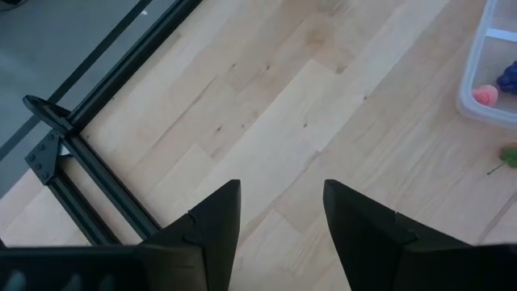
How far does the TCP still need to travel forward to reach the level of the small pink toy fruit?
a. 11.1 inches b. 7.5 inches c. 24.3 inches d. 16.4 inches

b

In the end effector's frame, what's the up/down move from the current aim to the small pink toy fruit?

0.6 inches up

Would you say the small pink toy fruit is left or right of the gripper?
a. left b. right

b

